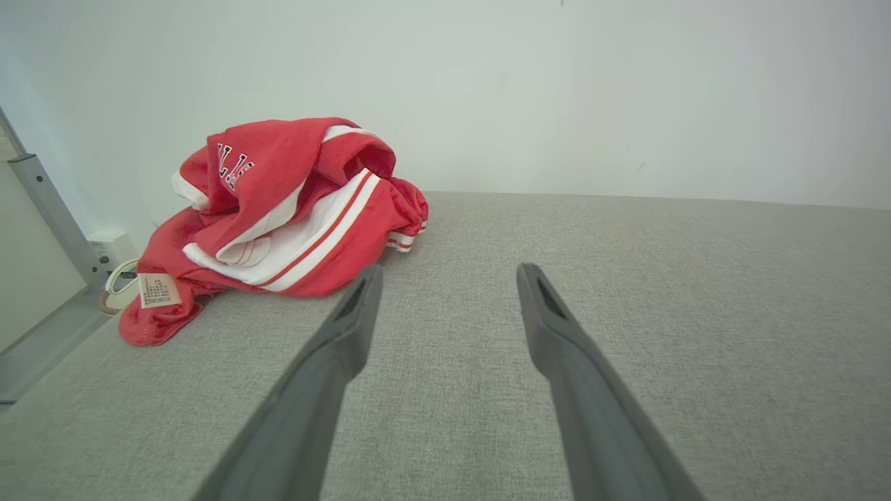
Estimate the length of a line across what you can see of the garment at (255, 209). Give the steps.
Actual span ≈ 13.5 cm
Edge pixels: (231, 127), (280, 293)
Span in pixels = √((280 - 231)² + (293 - 127)²) = 173 px
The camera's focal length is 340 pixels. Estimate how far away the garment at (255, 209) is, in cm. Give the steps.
Distance = focal length · actual span / span in pixels = 340 · 13.5 / 173 = 26.5 cm
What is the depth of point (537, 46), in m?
0.511
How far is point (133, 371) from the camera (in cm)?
22.4
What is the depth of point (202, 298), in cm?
28.0
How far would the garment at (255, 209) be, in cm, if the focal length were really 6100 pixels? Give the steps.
Distance = focal length · actual span / span in pixels = 6100 · 13.5 / 173 = 476.0 cm
